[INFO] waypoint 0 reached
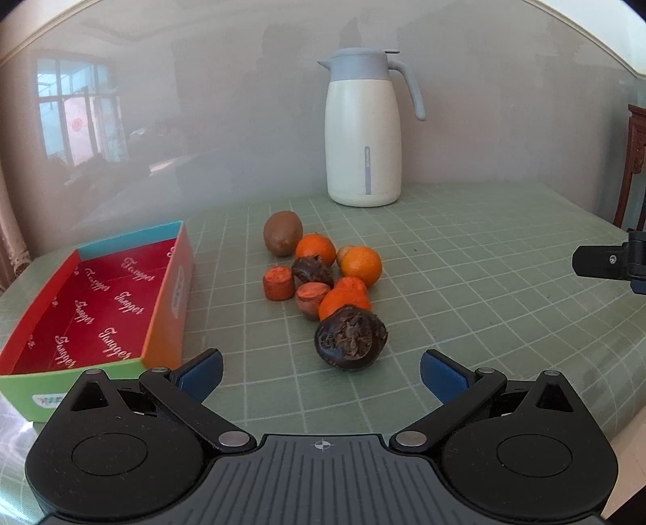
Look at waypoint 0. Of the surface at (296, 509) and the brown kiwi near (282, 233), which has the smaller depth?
The surface at (296, 509)

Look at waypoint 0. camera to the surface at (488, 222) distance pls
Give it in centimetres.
39.9 centimetres

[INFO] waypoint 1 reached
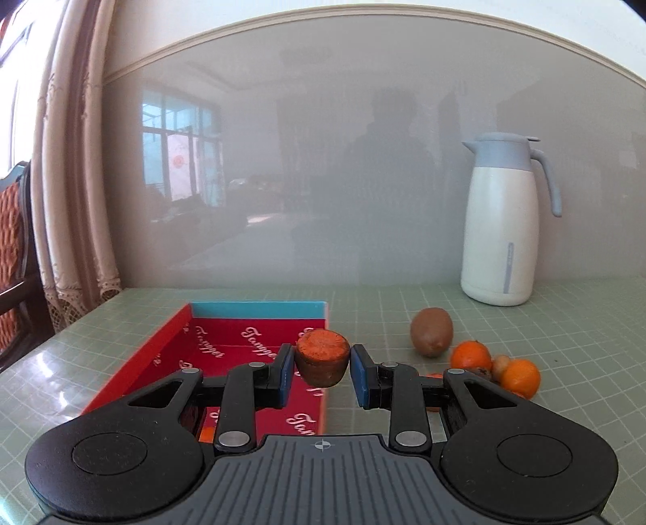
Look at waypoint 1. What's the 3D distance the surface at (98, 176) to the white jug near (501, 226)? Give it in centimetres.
75.6 centimetres

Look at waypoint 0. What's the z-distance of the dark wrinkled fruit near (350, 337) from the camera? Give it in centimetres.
18.5 centimetres

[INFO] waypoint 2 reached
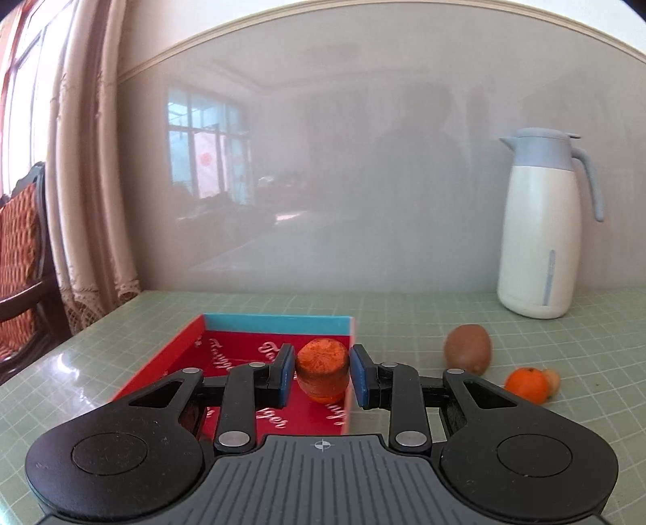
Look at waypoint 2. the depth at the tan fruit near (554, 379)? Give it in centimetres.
19.7 centimetres

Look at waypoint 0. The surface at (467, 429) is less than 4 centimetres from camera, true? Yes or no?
No

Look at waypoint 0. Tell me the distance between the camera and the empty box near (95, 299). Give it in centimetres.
28.8 centimetres

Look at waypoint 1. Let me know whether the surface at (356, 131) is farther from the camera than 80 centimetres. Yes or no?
No

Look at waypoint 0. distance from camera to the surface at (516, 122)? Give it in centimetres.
53.8 centimetres

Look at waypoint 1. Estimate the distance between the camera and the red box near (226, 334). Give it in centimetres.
33.5 centimetres

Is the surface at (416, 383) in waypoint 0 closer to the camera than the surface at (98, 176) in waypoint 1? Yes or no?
Yes

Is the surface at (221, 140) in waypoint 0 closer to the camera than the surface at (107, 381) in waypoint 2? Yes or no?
No

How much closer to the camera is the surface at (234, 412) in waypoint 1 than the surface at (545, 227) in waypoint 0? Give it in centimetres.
31.1 centimetres

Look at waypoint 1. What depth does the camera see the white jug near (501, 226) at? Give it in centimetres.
36.7 centimetres

